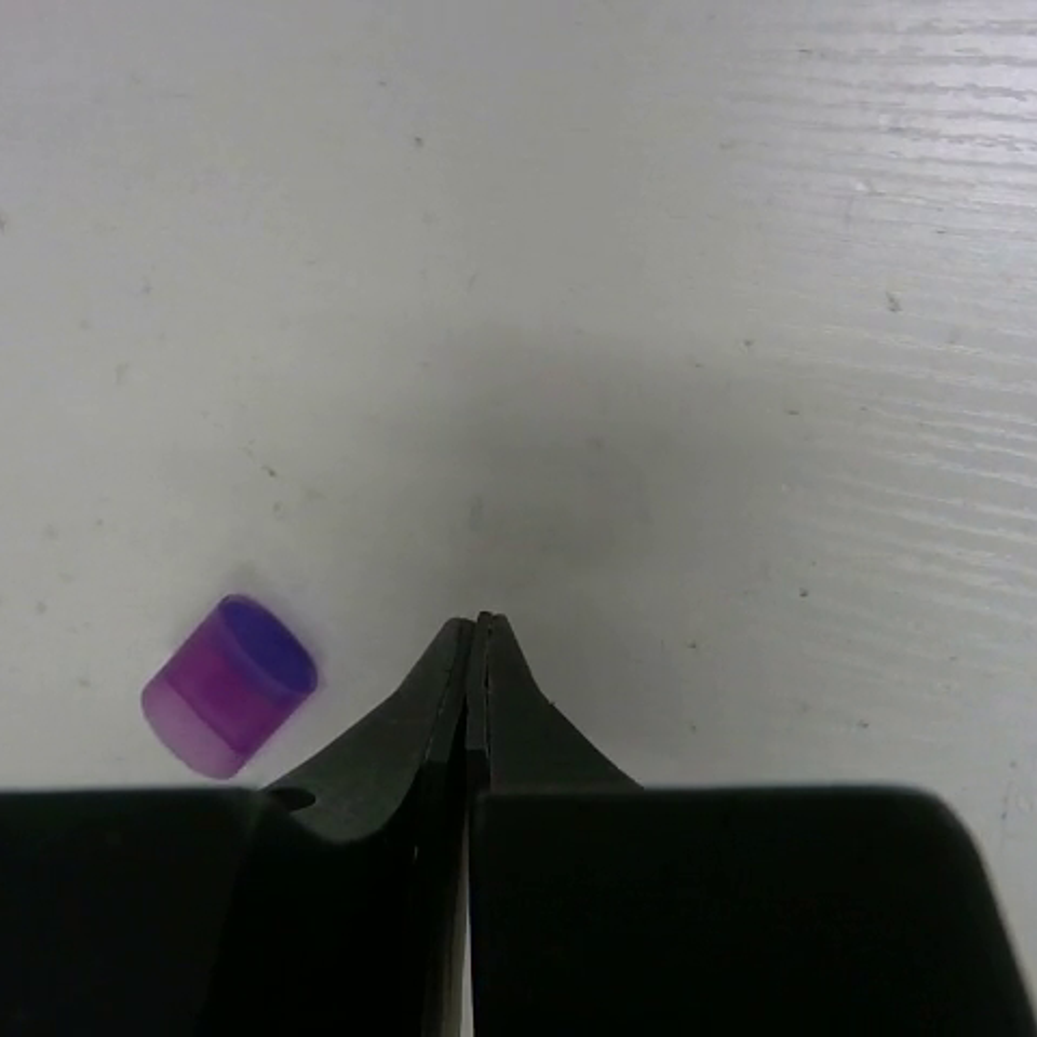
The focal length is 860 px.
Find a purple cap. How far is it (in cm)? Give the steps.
Location: (234, 681)
Opposite edges: (170, 750), (285, 626)
Apparent span = √((285 - 170)² + (750 - 626)²) = 169 px
Real span ≈ 3.4 cm
Depth = focal length · real span / apparent span = 860 · 3.4 / 169 = 17.3 cm
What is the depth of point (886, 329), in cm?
12.6
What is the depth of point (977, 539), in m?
0.13
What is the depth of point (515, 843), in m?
0.03
